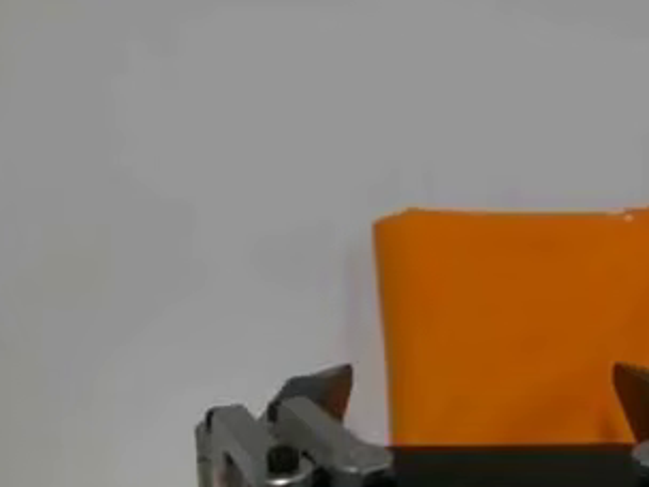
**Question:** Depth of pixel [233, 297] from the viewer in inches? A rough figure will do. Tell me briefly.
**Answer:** Depth: 11 in.

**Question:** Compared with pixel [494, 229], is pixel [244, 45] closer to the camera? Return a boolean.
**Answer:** False

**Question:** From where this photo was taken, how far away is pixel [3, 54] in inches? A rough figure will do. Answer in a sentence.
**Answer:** It's about 15 in away.

